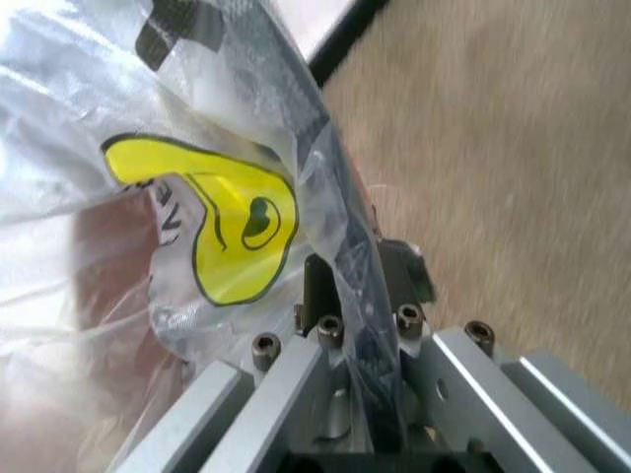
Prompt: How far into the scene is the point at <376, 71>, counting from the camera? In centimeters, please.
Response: The point at <376, 71> sits about 48.2 cm away.

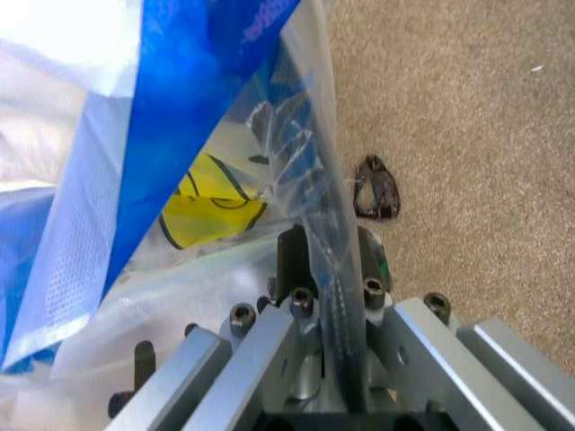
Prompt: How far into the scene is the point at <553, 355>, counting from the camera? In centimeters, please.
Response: The point at <553, 355> sits about 26.8 cm away.

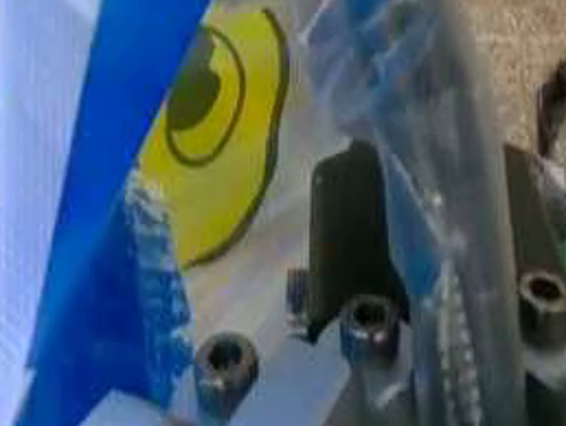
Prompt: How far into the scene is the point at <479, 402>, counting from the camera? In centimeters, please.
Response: The point at <479, 402> sits about 9.4 cm away.

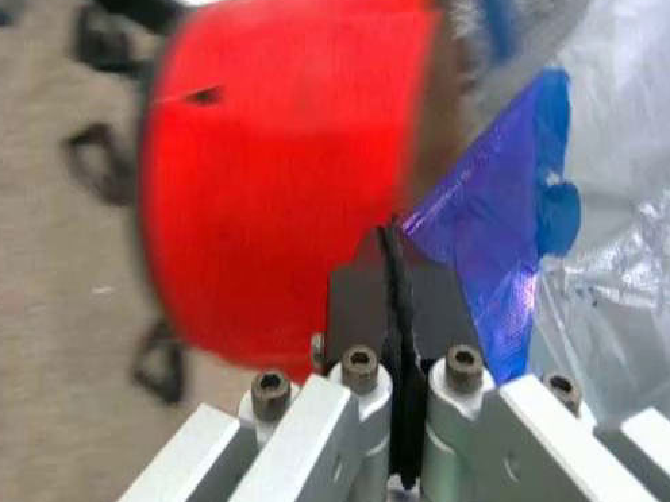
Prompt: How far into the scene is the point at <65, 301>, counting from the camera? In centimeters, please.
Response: The point at <65, 301> sits about 36.8 cm away.

